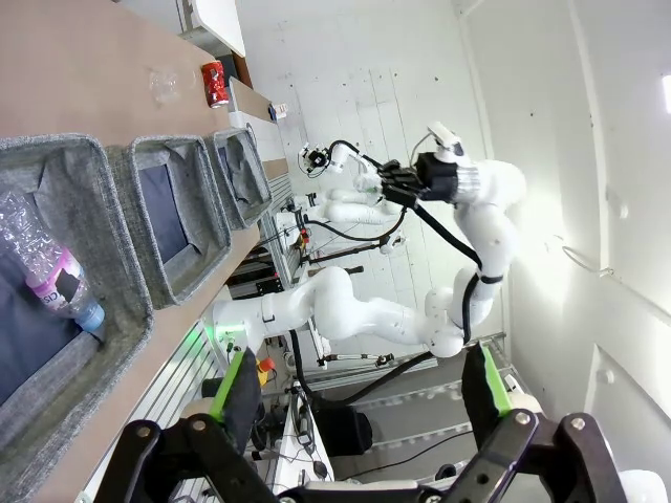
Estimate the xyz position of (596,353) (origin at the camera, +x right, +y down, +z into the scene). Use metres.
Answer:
(1.837, 0.686, 2.228)

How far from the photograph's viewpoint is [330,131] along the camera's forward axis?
3520mm

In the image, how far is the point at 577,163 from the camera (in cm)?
213.7

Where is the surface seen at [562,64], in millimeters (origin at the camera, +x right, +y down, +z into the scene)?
(1473, -1275, 1975)

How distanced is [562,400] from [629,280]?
1457 mm

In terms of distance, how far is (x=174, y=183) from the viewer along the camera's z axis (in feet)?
2.11

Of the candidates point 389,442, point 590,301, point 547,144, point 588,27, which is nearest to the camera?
point 588,27

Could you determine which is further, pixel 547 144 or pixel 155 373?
pixel 547 144

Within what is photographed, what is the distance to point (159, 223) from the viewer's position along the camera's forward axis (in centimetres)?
57.5

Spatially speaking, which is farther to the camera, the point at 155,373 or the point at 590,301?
the point at 590,301

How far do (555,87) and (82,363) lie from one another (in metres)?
2.83

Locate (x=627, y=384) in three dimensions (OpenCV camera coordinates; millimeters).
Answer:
(1876, 821, 1869)

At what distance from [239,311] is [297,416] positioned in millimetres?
445

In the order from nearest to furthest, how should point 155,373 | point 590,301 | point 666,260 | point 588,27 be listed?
1. point 155,373
2. point 666,260
3. point 588,27
4. point 590,301

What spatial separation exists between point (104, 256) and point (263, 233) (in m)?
1.72

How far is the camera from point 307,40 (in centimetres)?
323.6

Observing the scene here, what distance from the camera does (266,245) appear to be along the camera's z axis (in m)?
2.08

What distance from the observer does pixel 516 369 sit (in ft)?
12.09

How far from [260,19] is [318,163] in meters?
2.24

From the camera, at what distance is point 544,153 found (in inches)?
98.78

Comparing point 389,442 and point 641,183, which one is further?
point 389,442

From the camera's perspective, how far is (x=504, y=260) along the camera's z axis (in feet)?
2.31

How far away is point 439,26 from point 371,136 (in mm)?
1331
